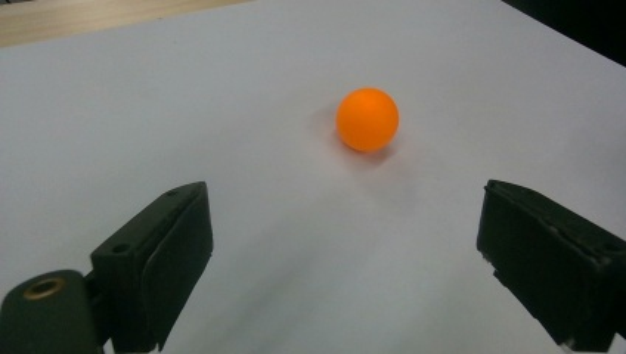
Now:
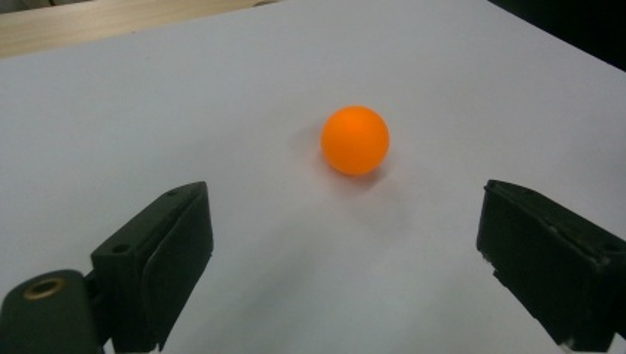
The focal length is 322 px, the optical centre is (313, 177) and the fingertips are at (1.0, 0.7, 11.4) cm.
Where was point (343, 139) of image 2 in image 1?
[357, 118]
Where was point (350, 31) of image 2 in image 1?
[359, 23]
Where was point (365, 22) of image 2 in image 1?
[374, 15]
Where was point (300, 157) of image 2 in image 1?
[315, 136]
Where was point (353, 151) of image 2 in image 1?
[366, 128]
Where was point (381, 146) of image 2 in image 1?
[391, 125]
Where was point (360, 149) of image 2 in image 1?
[373, 126]
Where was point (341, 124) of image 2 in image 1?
[355, 104]
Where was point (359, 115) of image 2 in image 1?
[372, 96]
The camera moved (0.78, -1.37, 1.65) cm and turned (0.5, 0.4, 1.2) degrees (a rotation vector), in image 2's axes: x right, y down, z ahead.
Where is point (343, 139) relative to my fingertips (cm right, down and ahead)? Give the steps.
Match in image 1: (357, 118)
Lens distortion: small
With the camera's turn undone = (357, 118) rotated by (-0.5, -0.4, -1.2) degrees = (353, 120)
Disparity in y = 120 - 139 = -19 px
Pixels from centre = 120 - 177 = -57 px
Depth = (focal length * move down - pixels from centre * move ahead) / disparity = (322 * (-1.37) - (-57) * 1.65) / (-19) = (-441.14 - (-94.05)) / (-19) = -347.09 / (-19) = 18.3 cm
Right of the camera = (x - centre x) * depth / focal length = (343 - 313) * 18.3 / 322 = 1.7 cm
Down from the camera = (y - centre y) * depth / focal length = (139 - 177) * 18.3 / 322 = -2.2 cm
From the fingertips = (right, down, depth) - fingertips = (1.7, -2.2, 18.3) - (1.0, 0.7, 11.4) = (0.7, -2.9, 6.9) cm
Between the fingers? no
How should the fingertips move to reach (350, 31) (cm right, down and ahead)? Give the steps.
Match in image 1: (359, 23)
Lens distortion: small
With the camera's turn undone = (359, 23) rotated by (-0.5, -0.4, -1.2) degrees = (353, 26)
Disparity in y = 26 - 31 = -5 px, too small to triangulate
Depth by eye ~ 30.2 cm
Right of the camera = (x - centre x) * depth / focal length = (350 - 313) * 30.2 / 322 = 3.5 cm
Down from the camera = (y - centre y) * depth / focal length = (31 - 177) * 30.2 / 322 = -13.7 cm
From the fingertips = (right, down, depth) - fingertips = (3.5, -13.7, 30.2) - (1.0, 0.7, 11.4) = (2.5, -14.4, 18.8) cm
Between the fingers? no
